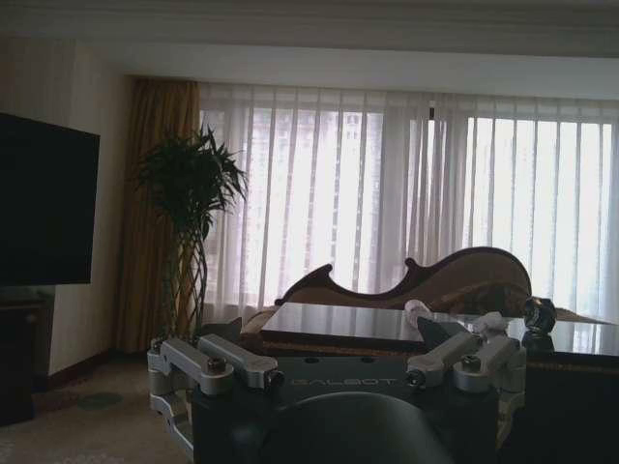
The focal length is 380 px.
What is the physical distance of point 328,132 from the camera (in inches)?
126.17

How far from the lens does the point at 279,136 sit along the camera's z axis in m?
3.224

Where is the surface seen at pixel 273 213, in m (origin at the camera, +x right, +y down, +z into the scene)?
(-0.322, -0.195, 3.211)

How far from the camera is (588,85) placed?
8.788ft

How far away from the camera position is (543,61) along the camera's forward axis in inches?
91.63

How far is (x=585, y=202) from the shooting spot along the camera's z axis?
312.3 cm

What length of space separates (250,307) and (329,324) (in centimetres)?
219.1

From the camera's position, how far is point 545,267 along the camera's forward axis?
10.231ft

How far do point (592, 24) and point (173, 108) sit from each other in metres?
2.923

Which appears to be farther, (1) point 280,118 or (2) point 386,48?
(1) point 280,118

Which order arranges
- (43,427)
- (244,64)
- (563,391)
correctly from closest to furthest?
(563,391) → (43,427) → (244,64)

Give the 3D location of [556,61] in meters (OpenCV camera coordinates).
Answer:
(1.500, -1.072, 2.317)

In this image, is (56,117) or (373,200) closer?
(56,117)

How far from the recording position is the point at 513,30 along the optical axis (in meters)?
2.262

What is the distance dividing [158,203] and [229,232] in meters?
0.875

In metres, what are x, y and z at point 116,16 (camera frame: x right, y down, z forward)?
(-1.230, -1.384, 2.382)

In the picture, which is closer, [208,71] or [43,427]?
[43,427]

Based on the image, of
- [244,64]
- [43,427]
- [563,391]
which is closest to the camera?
[563,391]

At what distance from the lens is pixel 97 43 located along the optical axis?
96.34 inches

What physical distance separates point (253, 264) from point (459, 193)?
1.823 metres

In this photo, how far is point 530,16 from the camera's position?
87.95 inches

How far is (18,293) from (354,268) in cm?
232.7

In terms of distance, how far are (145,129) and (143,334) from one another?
66.00 inches
